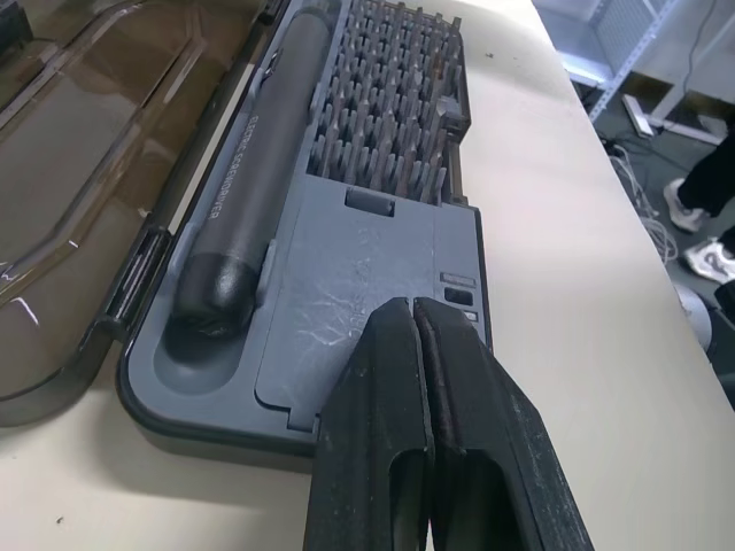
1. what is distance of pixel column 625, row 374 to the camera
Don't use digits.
fourteen centimetres
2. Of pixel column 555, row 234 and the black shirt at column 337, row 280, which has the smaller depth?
not in frame
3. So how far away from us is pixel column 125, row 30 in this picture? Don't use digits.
sixteen centimetres
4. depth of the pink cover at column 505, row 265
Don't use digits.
pink cover not found
